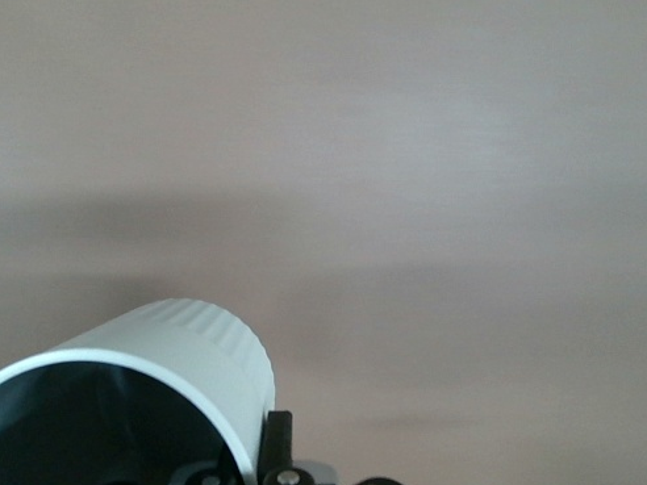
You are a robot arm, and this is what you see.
Give me the depth of the spot at x=559, y=427. 35.3 centimetres
Is it more than 80 centimetres from the camera to the spot at x=637, y=427? nope
Need depth of the spot at x=170, y=187 from the camera. 30.7 centimetres
